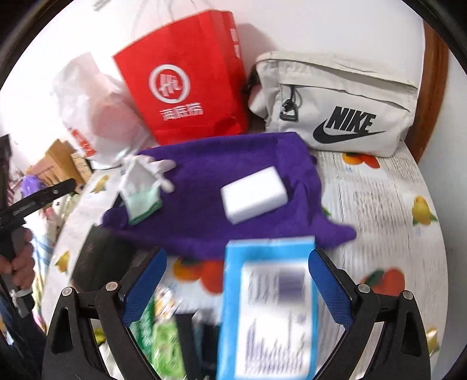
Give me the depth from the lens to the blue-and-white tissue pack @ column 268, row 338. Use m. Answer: 0.118 m
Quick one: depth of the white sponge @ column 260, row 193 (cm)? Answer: 22.9 cm
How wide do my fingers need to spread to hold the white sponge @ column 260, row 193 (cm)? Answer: 5.5 cm
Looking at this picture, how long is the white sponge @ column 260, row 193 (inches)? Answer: 3.3 in
